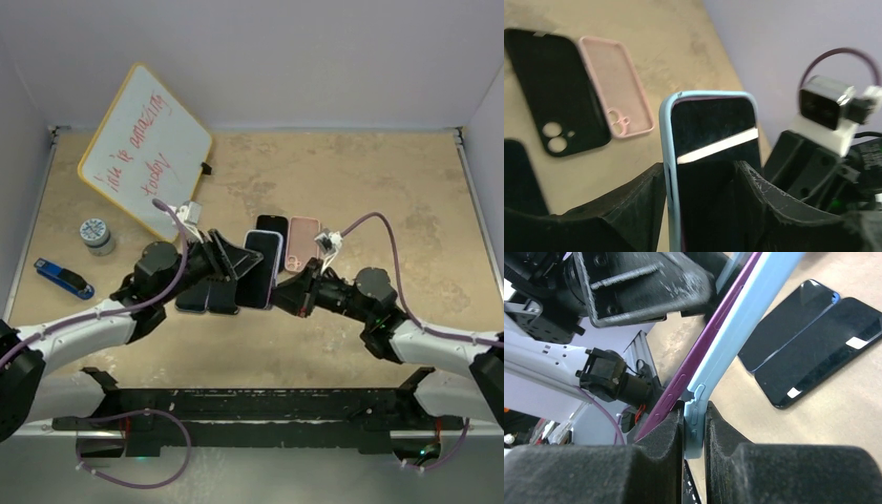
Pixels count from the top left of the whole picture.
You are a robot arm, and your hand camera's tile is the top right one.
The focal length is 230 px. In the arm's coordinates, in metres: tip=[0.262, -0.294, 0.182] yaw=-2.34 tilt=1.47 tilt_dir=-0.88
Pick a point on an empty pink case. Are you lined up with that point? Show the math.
Empty pink case: at (615, 88)
Where the gripper would land if lowered straight down: (701, 166)
Offset right in the picture: about -0.012 m
Offset up in the picture: about 0.169 m
Picture right, in the arm's axes = (cos(yaw), sin(yaw)) = (cos(-2.34), sin(-2.34)) = (-0.696, -0.718)
Picture up, in the arm's axes = (-sin(yaw), cos(yaw)) = (0.718, -0.696)
Move = offset right * picture right + offset up * picture up = -0.012 * (-0.696, -0.718) + 0.169 * (0.718, -0.696) = (0.130, -0.109) m
New position = tip + move = (0.262, -0.294) + (0.130, -0.109) = (0.392, -0.403) m
Length of the move = sqrt(0.130^2 + (-0.109)^2) = 0.170 m
Lined up (within 0.02 m)? 0.170 >= 0.02, so no
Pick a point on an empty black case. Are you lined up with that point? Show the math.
Empty black case: at (555, 105)
Where the gripper would land if lowered straight down: (701, 166)
Offset right in the picture: about -0.069 m
Offset up in the picture: about 0.102 m
Picture right, in the arm's axes = (cos(yaw), sin(yaw)) = (cos(-2.34), sin(-2.34)) = (-0.696, -0.718)
Picture up, in the arm's axes = (-sin(yaw), cos(yaw)) = (0.718, -0.696)
Move = offset right * picture right + offset up * picture up = -0.069 * (-0.696, -0.718) + 0.102 * (0.718, -0.696) = (0.121, -0.021) m
New position = tip + move = (0.262, -0.294) + (0.121, -0.021) = (0.383, -0.315) m
Length of the move = sqrt(0.121^2 + (-0.021)^2) = 0.123 m
Lined up (within 0.02 m)? 0.123 >= 0.02, so no
